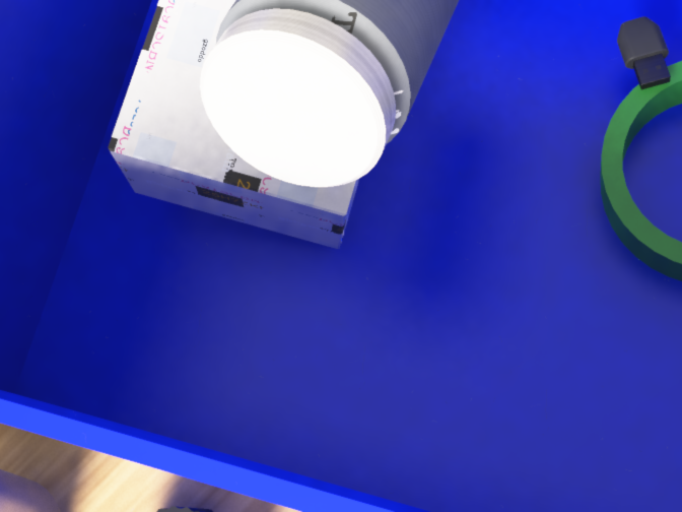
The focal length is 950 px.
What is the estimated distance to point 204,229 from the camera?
44.9 centimetres

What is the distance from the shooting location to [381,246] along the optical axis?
425mm

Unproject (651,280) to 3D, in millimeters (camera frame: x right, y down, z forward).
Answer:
(129, 10, 392)

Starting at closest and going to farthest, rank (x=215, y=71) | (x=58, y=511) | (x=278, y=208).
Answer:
1. (x=215, y=71)
2. (x=278, y=208)
3. (x=58, y=511)

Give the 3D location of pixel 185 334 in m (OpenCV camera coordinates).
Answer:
(-0.071, 0.036, 0.436)

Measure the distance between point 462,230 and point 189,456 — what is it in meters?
0.207

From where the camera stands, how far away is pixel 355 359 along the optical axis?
0.413 metres

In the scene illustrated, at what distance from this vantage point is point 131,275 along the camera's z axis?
45.1 centimetres

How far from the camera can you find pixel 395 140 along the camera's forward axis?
43.8 centimetres

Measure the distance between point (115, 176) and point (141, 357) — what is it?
0.306 feet

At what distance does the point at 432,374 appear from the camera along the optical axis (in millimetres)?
403

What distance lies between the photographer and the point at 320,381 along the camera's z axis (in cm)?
41.4

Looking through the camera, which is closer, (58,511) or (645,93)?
(645,93)

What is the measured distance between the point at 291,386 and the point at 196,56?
0.147m

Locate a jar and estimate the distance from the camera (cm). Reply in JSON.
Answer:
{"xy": [319, 81], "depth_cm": 27.9}

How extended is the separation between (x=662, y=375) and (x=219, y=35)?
0.723ft

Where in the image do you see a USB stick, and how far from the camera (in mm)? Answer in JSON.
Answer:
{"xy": [644, 51], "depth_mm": 389}

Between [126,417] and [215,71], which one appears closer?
[215,71]

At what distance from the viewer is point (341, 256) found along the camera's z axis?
42.8 centimetres
